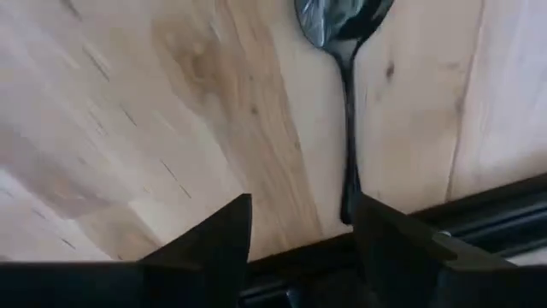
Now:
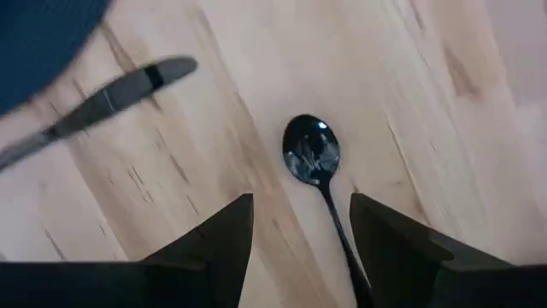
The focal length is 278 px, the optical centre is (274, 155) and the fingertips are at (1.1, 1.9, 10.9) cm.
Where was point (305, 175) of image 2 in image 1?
[321, 37]
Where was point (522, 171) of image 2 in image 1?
out of view
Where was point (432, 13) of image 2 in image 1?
out of view
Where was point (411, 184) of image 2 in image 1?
[469, 67]
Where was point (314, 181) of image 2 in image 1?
[334, 49]
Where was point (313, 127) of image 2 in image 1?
out of view
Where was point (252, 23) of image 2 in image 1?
out of view
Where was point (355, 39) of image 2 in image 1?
out of view
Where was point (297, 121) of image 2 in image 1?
out of view
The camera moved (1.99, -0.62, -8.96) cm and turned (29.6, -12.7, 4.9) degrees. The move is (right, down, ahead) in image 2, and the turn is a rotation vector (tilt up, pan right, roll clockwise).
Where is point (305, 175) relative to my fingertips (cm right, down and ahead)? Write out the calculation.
In image 1: (321, 37)
Lens distortion: small
Without the rotation = (321, 37) rotated by (-29.6, 12.7, -4.9) degrees = (378, 179)
Shift in x = 378 - 305 = 73 px
Pixels from centre = 378 - 274 = 104 px
Depth = (focal length · move right - pixels from centre · move ahead) / shift = (278 · 1.99 - 104 · (-8.96)) / 73 = (553.22 - (-931.84)) / 73 = 1485.06 / 73 = 20.3 cm
Right of the camera = (x - centre x) · depth / focal length = (305 - 274) · 20.3 / 278 = 2.3 cm
Down from the camera = (y - centre y) · depth / focal length = (175 - 155) · 20.3 / 278 = 1.5 cm
Offset = (right, down, depth) - fingertips = (2.3, 1.5, 20.3) - (1.1, 1.9, 10.9) = (1.2, -0.4, 9.4) cm
Between the fingers? no
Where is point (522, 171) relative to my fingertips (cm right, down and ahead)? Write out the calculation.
In image 1: out of view, so can't triangulate
Estimated depth ≈ 20.4 cm
Right of the camera ≈ 18.4 cm
Down from the camera ≈ 1.2 cm
Offset = (right, down, depth) - fingertips = (18.4, 1.2, 20.4) - (1.1, 1.9, 10.9) = (17.3, -0.7, 9.5) cm
Between the fingers? no
